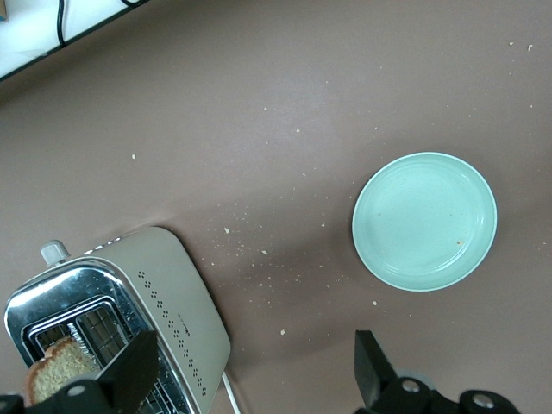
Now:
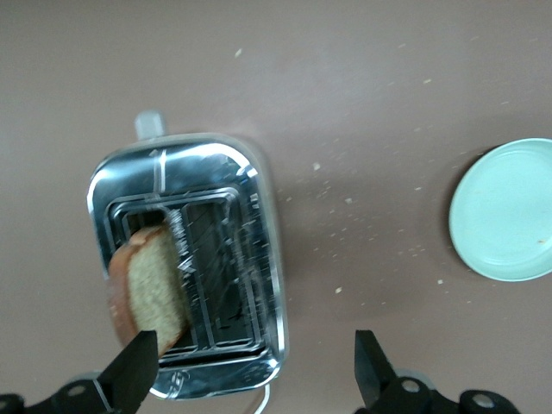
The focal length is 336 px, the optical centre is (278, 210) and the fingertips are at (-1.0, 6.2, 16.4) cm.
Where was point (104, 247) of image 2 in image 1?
[28, 363]
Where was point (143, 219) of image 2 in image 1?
[54, 333]
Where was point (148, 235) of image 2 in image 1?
[55, 349]
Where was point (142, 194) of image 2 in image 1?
[42, 318]
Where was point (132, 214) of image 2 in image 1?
[42, 333]
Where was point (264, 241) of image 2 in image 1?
[144, 330]
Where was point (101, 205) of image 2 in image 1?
[16, 333]
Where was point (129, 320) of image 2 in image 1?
out of view
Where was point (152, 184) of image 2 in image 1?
[46, 309]
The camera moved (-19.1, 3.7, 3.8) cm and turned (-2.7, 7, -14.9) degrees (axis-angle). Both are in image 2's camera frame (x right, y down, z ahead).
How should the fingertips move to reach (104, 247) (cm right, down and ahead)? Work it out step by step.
In image 1: (28, 363)
Lens distortion: small
Without the rotation = (28, 363) rotated by (2.7, -7, 14.9) degrees = (-71, 280)
Disparity in x = -71 − 104 = -175 px
Pixels from centre = -71 − 278 = -349 px
Depth = (focal length × move right − pixels from centre × move ahead) ÷ disparity = (336 × (-19.1) − (-349) × 3.8) ÷ (-175) = (-6417.6 − (-1326.2)) ÷ (-175) = -5091.4 ÷ (-175) = 29.1 cm
Right of the camera ≈ -15.2 cm
Down from the camera ≈ 3.3 cm
From the fingertips = (right, down, depth) − fingertips = (-15.2, 3.3, 29.1) − (-1.0, 6.2, 16.4) = (-14.2, -2.9, 12.7) cm
If I closed now, would that point be between the fingertips? no
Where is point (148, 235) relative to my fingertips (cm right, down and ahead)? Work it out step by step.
In image 1: (55, 349)
Lens distortion: small
Without the rotation = (55, 349) rotated by (2.7, -7, 14.9) degrees = (-35, 272)
Disparity in x = -35 − 148 = -183 px
Pixels from centre = -35 − 278 = -313 px
Depth = (focal length × move right − pixels from centre × move ahead) ÷ disparity = (336 × (-19.1) − (-313) × 3.8) ÷ (-183) = (-6417.6 − (-1189.4)) ÷ (-183) = -5228.2 ÷ (-183) = 28.6 cm
Right of the camera = (x − centre x) × depth ÷ focal length = (148 − 278) × 28.6 ÷ 336 = -11.1 cm
Down from the camera = (y − centre y) × depth ÷ focal length = (235 − 210) × 28.6 ÷ 336 = 2.1 cm
From the fingertips = (right, down, depth) − fingertips = (-11.1, 2.1, 28.6) − (-1.0, 6.2, 16.4) = (-10.1, -4.1, 12.2) cm
If I closed now, would that point be between the fingertips? no
